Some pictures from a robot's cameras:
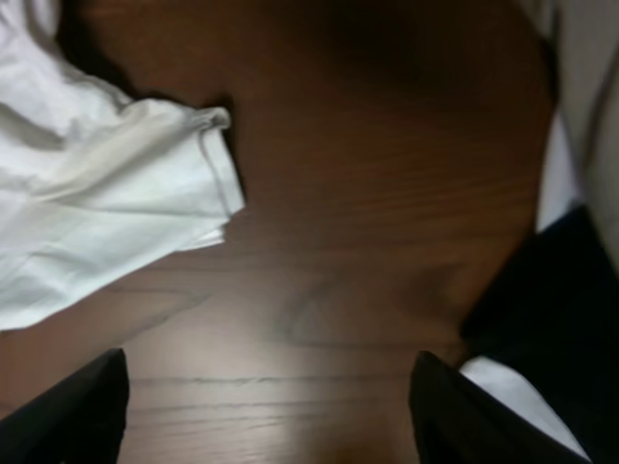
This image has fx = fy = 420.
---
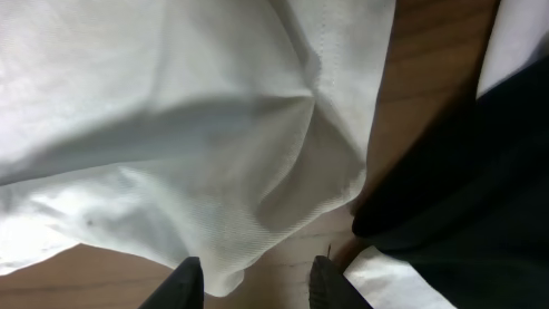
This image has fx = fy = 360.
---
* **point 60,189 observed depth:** 155 mm
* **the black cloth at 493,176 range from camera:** 142 mm
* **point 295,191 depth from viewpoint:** 158 mm
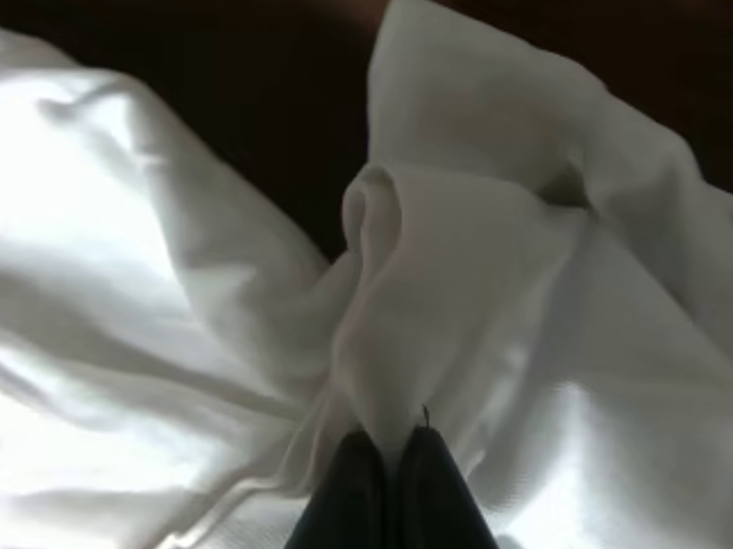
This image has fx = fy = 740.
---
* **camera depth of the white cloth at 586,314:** 137 mm
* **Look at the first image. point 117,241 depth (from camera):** 246 mm
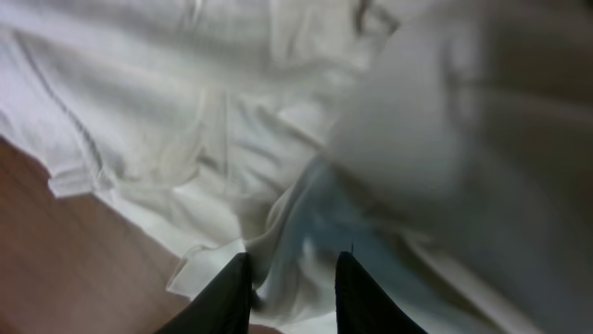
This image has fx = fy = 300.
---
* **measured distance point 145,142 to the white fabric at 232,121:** 39 mm
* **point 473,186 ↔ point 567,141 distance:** 36 mm
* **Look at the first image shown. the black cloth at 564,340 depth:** 257 mm
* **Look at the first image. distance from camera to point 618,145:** 236 mm
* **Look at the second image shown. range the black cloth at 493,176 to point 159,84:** 133 mm
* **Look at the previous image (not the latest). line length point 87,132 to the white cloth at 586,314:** 104 mm
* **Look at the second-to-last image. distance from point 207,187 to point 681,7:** 108 mm
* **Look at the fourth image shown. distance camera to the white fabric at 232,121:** 126 mm
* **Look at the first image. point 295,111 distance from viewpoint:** 256 mm
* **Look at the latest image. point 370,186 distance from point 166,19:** 106 mm
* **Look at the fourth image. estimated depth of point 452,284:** 130 mm
